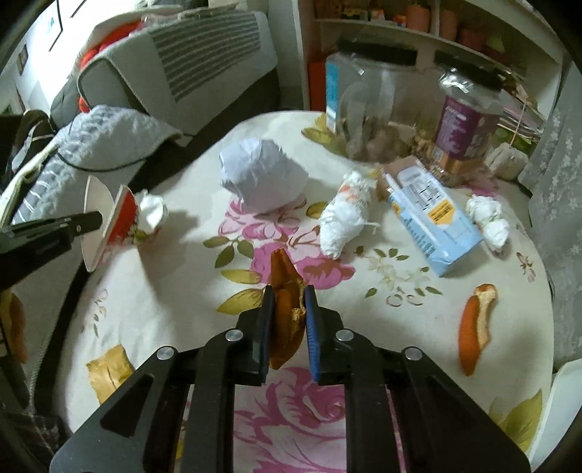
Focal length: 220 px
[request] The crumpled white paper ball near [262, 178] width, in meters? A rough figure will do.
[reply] 0.06 meters.
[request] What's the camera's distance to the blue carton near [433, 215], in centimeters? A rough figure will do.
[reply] 18 centimeters.
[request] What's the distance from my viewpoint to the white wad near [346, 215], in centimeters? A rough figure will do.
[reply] 19 centimeters.
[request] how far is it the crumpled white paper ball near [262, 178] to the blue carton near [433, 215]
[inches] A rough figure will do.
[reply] 7 inches.
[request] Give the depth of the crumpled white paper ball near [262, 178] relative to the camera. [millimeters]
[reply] 199 millimeters.
